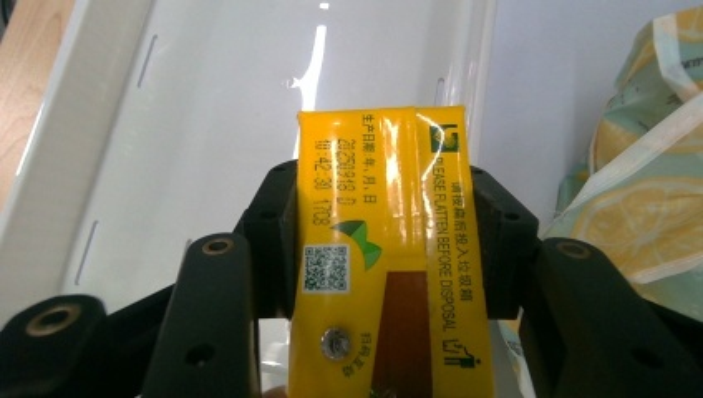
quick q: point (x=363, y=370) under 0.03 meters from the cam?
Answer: No.
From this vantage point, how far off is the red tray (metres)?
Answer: I can't spot any red tray.
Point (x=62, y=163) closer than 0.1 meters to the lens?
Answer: No.
